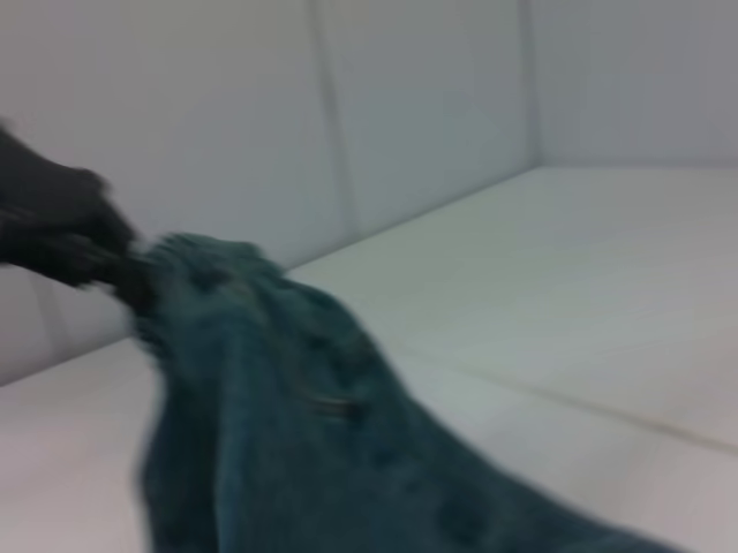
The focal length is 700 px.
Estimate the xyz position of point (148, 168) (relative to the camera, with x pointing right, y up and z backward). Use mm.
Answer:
(-229, 111, -705)

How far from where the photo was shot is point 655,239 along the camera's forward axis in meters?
0.70

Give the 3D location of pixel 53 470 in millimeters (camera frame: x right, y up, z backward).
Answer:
(-243, -145, -531)

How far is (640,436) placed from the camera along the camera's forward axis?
0.42 m

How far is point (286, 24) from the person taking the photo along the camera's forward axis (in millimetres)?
759

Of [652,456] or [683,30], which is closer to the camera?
[652,456]

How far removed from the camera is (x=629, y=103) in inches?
36.56

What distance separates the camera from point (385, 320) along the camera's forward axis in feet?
2.09

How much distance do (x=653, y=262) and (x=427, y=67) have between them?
39.4 cm

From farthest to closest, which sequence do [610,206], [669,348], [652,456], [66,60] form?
1. [610,206]
2. [66,60]
3. [669,348]
4. [652,456]

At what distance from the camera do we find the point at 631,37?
0.90 meters

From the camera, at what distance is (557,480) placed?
39.2 centimetres

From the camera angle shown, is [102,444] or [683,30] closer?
[102,444]

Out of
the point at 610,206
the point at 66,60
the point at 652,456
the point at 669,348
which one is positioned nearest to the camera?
the point at 652,456

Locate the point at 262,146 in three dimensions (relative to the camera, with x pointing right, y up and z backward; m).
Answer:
(-0.126, 0.146, -0.774)

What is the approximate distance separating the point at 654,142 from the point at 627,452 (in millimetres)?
627

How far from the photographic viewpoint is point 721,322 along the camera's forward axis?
0.53 metres

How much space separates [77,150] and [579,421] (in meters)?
0.51

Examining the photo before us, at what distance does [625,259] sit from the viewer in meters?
0.67

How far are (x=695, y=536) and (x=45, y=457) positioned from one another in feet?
1.53

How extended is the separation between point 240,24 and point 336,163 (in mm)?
188

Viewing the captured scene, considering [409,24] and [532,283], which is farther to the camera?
[409,24]

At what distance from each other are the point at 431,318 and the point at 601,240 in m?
0.23
